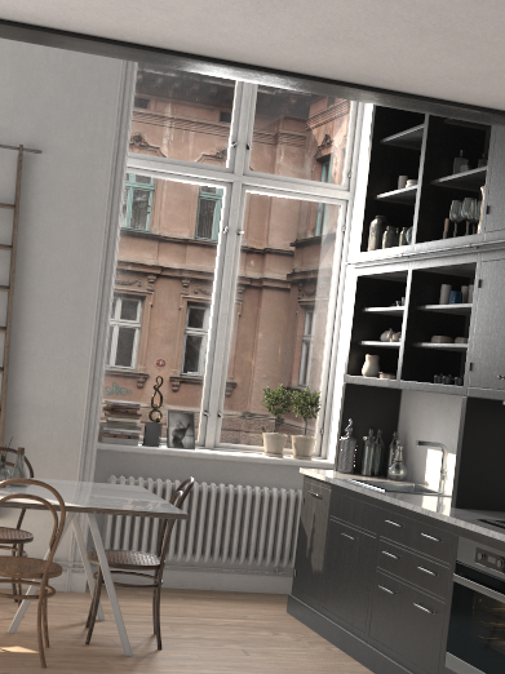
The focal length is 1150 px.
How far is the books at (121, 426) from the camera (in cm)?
780.7
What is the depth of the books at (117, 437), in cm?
779.0
